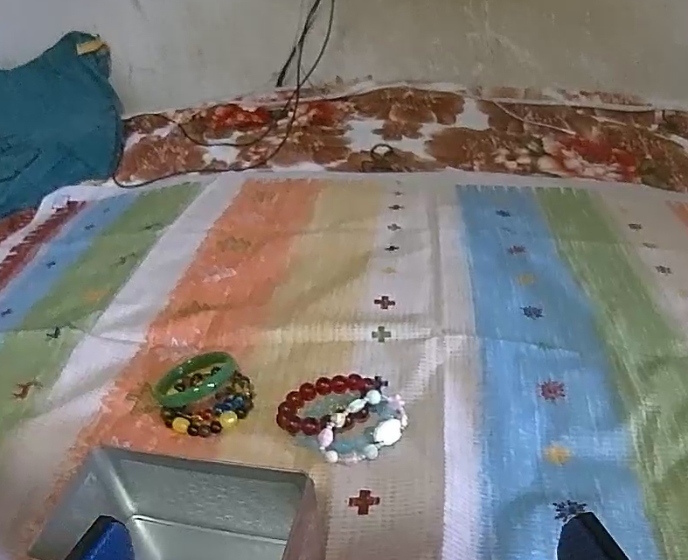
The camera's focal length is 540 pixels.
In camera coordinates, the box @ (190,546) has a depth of 293 mm.
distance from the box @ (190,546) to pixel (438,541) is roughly 153 mm
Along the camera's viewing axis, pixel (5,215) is 871 mm out.
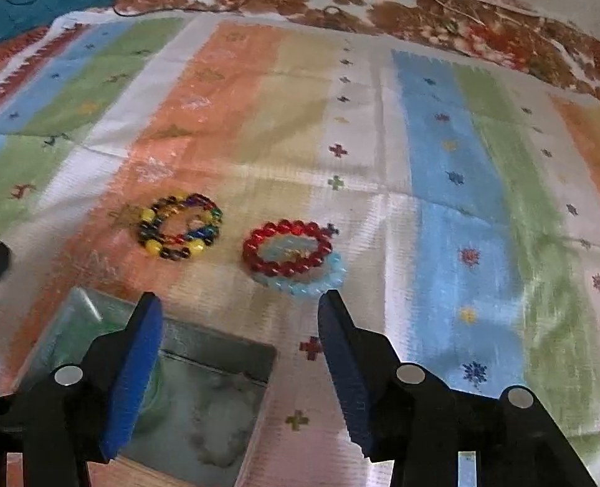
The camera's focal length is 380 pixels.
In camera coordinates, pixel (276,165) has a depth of 395 mm.
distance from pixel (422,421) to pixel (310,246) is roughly 274 mm
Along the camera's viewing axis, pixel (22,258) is 286 mm out.
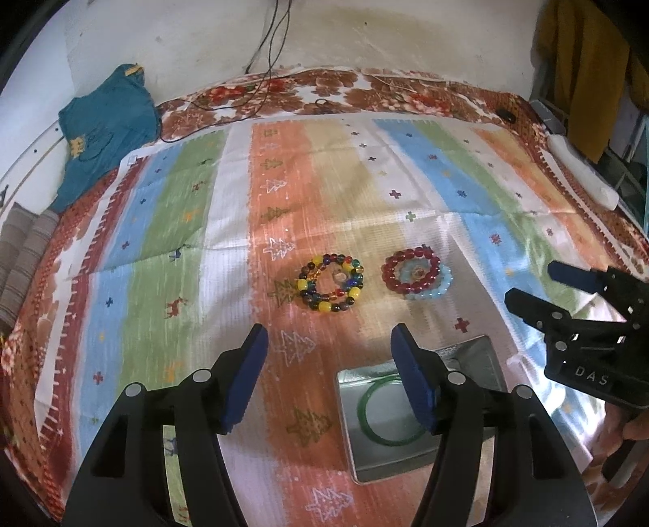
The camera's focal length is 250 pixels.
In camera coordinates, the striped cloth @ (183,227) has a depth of 336 mm.
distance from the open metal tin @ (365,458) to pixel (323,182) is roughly 391 mm
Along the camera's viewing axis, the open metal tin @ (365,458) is 177 mm out.
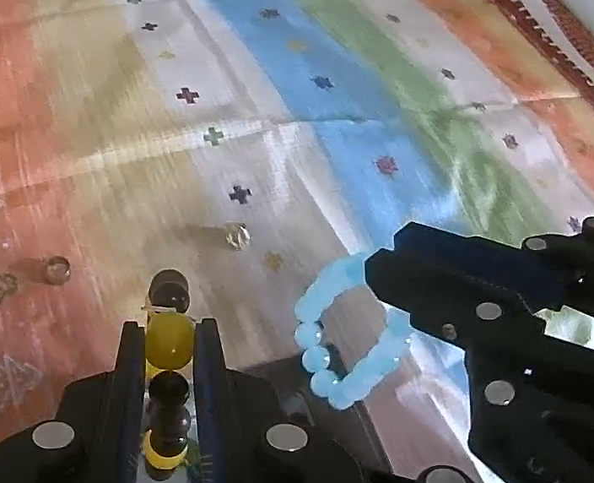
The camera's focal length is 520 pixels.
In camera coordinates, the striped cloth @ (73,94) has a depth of 402 mm.
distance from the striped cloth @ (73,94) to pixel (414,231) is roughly 348 mm
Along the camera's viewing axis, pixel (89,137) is 378 mm out.
